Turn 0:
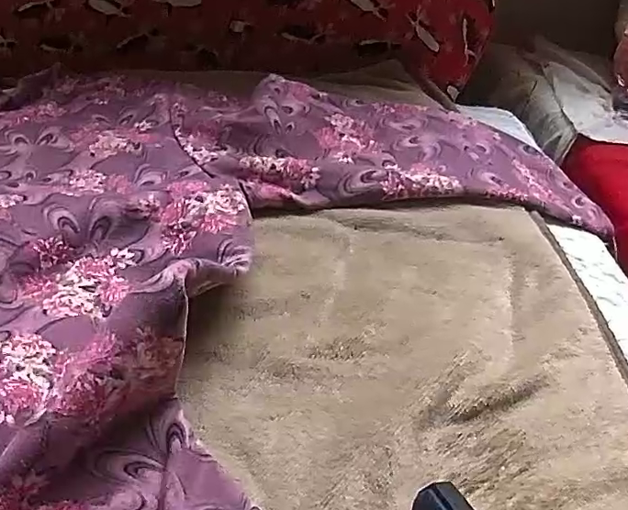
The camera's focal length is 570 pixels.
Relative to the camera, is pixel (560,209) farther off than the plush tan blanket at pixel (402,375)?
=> yes
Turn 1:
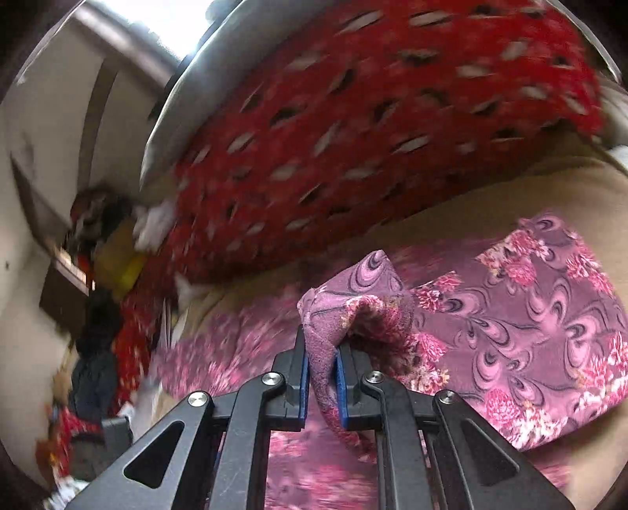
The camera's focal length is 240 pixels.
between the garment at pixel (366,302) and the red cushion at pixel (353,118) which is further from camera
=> red cushion
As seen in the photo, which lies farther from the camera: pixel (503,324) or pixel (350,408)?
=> pixel (503,324)
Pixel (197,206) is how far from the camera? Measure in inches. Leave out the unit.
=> 16.1
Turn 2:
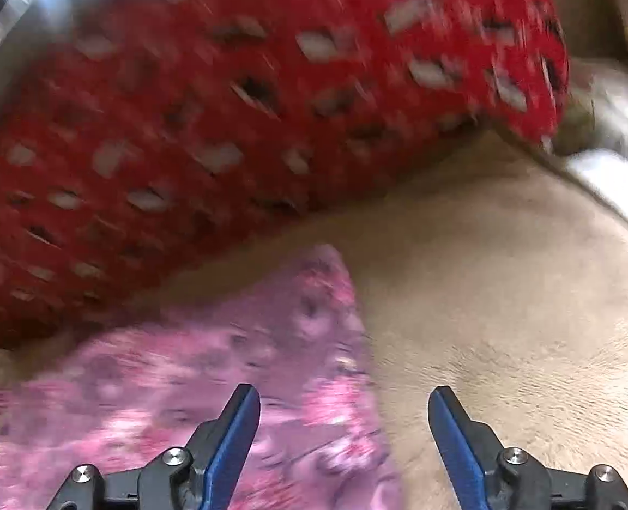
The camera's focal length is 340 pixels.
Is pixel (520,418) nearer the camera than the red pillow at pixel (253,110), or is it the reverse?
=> pixel (520,418)
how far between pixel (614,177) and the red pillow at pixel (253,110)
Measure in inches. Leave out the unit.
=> 11.3
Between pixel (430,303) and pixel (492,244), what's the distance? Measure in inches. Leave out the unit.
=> 2.1
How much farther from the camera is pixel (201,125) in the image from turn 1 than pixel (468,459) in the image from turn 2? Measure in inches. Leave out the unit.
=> 8.4
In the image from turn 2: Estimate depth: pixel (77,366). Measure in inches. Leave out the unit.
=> 7.7
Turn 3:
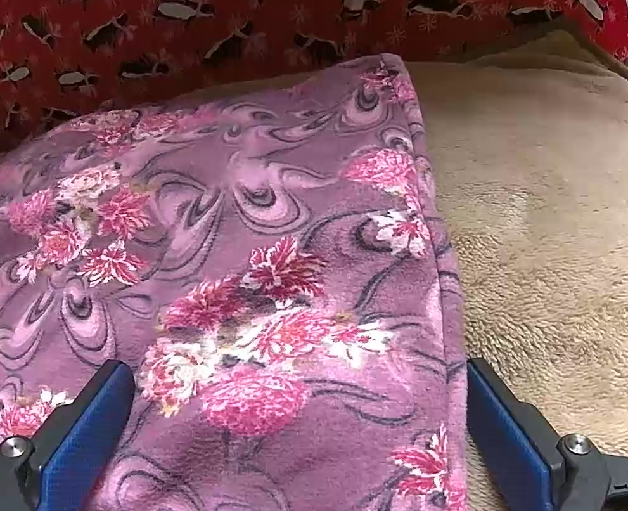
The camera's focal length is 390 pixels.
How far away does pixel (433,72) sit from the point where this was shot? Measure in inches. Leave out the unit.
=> 9.3
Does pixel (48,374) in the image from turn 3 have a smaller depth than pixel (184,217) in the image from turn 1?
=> yes
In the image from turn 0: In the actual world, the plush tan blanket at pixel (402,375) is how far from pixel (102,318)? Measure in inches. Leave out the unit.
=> 6.2
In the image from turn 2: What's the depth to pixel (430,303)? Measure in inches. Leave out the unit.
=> 6.5
